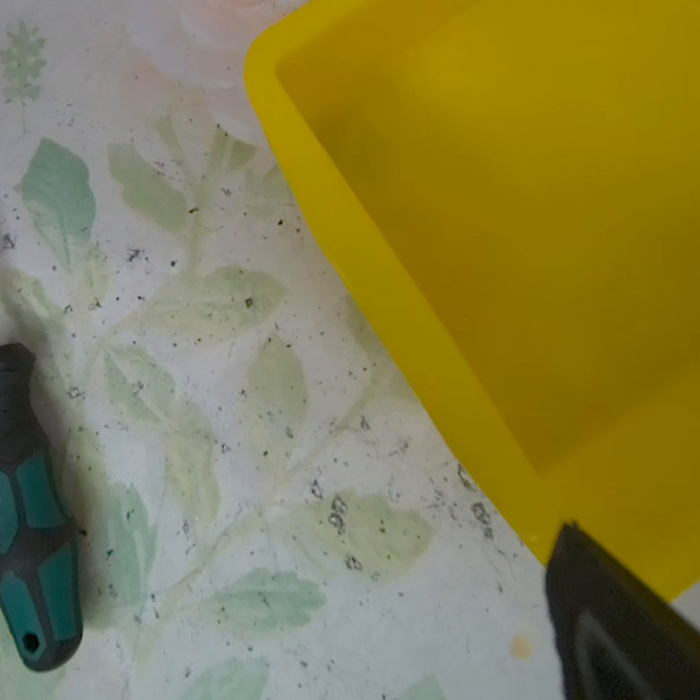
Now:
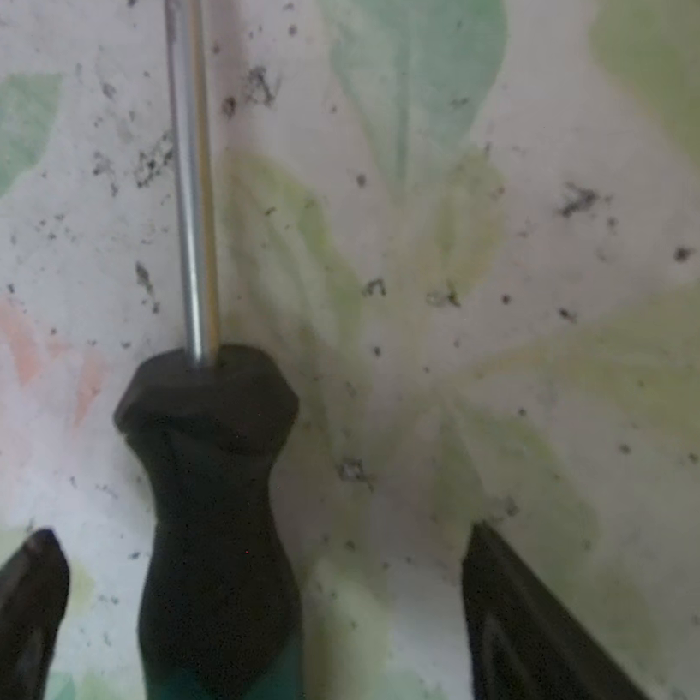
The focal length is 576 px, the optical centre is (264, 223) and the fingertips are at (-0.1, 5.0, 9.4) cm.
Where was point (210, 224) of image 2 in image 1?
out of view
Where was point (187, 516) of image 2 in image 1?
out of view
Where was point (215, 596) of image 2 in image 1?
[2, 434]
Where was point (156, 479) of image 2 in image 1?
out of view
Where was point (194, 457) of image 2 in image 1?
out of view
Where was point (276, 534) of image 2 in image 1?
[32, 410]
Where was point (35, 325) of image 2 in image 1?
out of view
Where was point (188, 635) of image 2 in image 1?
out of view
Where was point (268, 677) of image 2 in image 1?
[28, 460]
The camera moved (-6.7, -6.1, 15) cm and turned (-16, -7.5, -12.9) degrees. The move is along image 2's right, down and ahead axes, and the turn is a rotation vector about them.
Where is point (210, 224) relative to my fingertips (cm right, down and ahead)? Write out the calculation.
Same point in image 1: out of view, so can't triangulate
Depth by eye: about 9.8 cm
Right of the camera = (x - centre x) * depth / focal length = (210 - 264) * 9.8 / 576 = -0.9 cm
Down from the camera = (y - centre y) * depth / focal length = (224 - 223) * 9.8 / 576 = 0.0 cm
From the fingertips = (right, down, depth) - fingertips = (-0.9, 0.0, 9.8) - (-0.1, 5.0, 9.4) = (-0.8, -5.0, 0.4) cm
Would the fingertips close on that exact spot? no
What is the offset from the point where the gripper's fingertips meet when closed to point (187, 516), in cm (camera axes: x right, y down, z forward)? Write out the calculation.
Same point in image 1: out of view, so can't triangulate
Depth by eye: about 9.0 cm
Right of the camera: about -1.2 cm
Down from the camera: about 4.3 cm
From the fingertips = (right, down, depth) - fingertips = (-1.2, 4.3, 9.0) - (-0.1, 5.0, 9.4) = (-1.1, -0.7, -0.4) cm
Would the fingertips close on that exact spot? yes
